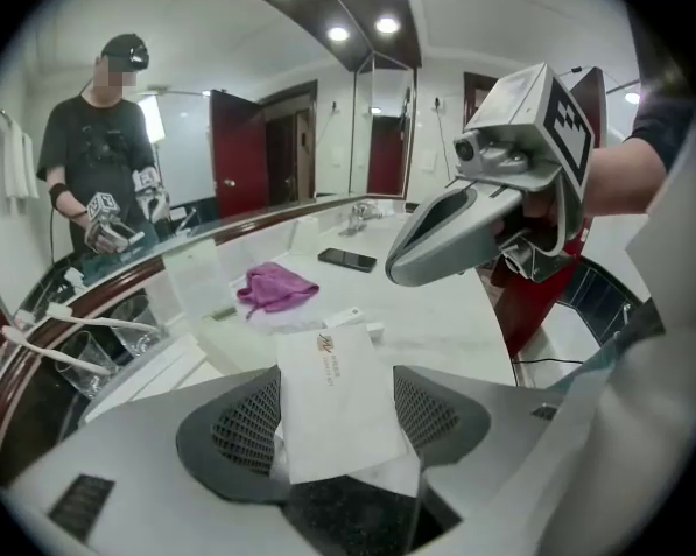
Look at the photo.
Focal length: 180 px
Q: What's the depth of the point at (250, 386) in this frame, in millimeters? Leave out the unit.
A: 63
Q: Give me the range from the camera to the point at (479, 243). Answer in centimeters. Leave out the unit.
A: 9.5
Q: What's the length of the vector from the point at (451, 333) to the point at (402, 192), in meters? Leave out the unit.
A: 1.300
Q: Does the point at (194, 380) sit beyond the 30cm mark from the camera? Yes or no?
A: No
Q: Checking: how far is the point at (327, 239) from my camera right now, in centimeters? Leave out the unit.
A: 68.9
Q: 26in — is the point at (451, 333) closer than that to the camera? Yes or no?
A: Yes
